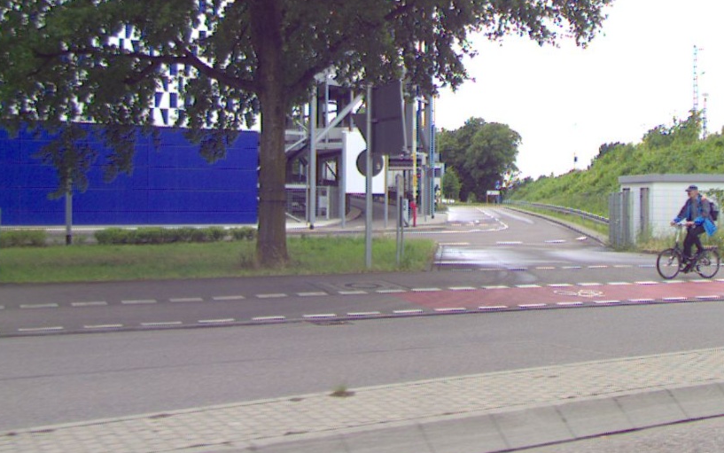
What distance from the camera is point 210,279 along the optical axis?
1507 centimetres

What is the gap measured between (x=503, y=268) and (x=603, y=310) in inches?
215

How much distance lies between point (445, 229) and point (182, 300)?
24.5 m

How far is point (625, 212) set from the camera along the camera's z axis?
30530 mm

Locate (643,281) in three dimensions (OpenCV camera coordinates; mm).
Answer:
(5298, 984, 16328)

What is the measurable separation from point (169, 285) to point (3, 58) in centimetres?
625

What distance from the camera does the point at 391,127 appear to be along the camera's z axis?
17.2 meters

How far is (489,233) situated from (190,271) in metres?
20.7

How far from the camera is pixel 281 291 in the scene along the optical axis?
13873 millimetres

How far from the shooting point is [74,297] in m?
12.9

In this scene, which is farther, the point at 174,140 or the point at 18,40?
the point at 174,140

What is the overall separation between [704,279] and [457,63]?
10807mm

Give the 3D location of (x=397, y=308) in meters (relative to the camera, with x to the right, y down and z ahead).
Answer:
(0.51, 1.13, 12.67)

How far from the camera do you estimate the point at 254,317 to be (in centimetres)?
1174

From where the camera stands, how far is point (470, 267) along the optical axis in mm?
17647

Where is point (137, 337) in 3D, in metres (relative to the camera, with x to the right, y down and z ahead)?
(-2.49, 1.18, 9.81)

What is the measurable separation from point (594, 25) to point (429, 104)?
3436cm

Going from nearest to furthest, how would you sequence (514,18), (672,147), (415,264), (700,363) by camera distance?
(700,363) → (415,264) → (514,18) → (672,147)

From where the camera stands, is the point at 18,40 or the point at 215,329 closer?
the point at 215,329

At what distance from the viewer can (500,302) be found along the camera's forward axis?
44.1ft

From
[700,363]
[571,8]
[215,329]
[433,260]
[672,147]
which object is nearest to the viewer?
[700,363]

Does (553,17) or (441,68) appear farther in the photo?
(441,68)

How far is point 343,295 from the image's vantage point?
13609mm
